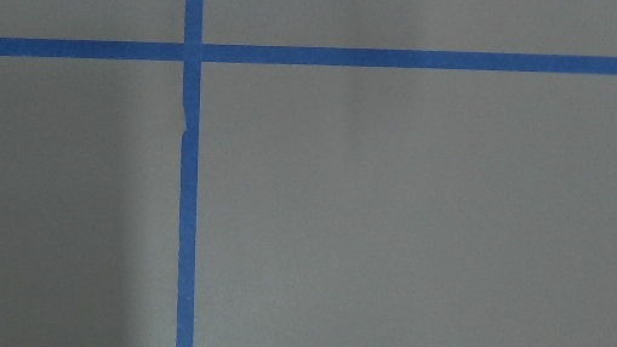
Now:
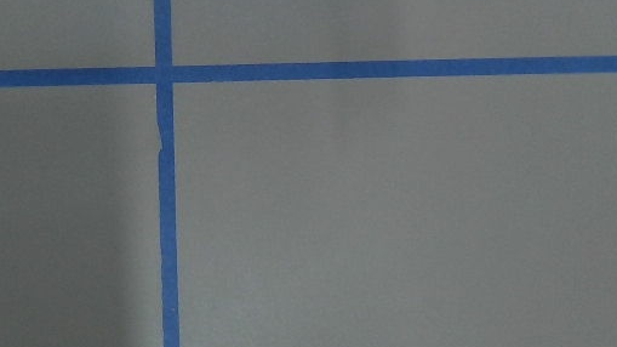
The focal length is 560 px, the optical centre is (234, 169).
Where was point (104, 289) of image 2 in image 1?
[118, 273]
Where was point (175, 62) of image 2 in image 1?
[205, 40]
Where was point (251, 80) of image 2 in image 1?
[284, 63]
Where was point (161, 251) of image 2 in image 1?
[180, 237]
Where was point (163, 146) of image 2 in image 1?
[187, 127]
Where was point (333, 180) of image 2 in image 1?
[363, 173]
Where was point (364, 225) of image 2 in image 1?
[391, 221]
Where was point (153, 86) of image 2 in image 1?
[180, 64]
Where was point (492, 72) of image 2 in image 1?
[536, 69]
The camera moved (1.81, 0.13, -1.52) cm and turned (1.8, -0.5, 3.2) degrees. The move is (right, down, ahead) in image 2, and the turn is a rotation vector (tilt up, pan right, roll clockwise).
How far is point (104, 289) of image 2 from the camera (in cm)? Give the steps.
Match in image 1: (118, 273)
Lens distortion: small
With the camera's turn undone = (118, 273) rotated by (-1.8, 0.5, -3.2) degrees = (129, 297)
Parallax in x = 129 - 104 = 25 px
Pixels from centre = 129 - 234 = -105 px
Depth = (focal length × move right - pixels from centre × move ahead) / parallax = (560 × 1.81 - (-105) × (-1.52)) / 25 = (1013.6 - 159.6) / 25 = 854 / 25 = 34.2 cm
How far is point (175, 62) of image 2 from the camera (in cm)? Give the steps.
Match in image 1: (205, 40)
Lens distortion: small
With the camera's turn undone = (205, 40) rotated by (-1.8, 0.5, -3.2) degrees = (203, 60)
Parallax in x = 203 - 175 = 28 px
Pixels from centre = 203 - 234 = -31 px
Depth = (focal length × move right - pixels from centre × move ahead) / parallax = (560 × 1.81 - (-31) × (-1.52)) / 28 = (1013.6 - 47.12) / 28 = 966.48 / 28 = 34.5 cm
